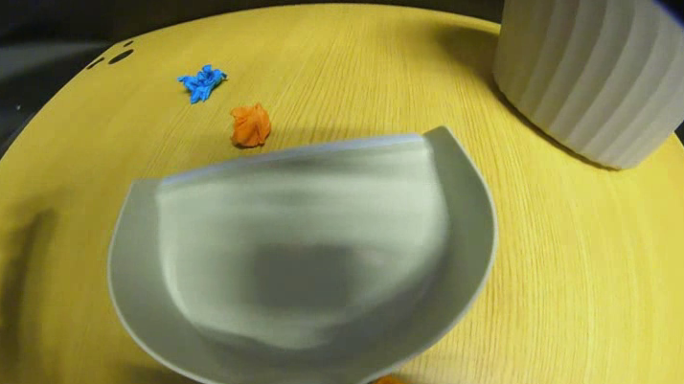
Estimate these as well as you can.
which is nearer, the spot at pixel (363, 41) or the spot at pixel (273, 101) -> The spot at pixel (273, 101), I think.
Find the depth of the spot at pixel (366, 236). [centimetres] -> 16.2 cm.
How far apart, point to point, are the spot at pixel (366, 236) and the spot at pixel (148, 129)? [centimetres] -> About 22.9 cm, straight-line.
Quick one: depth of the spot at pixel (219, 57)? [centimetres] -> Roughly 30.9 cm.
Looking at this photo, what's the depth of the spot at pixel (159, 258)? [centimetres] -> Around 15.6 cm.
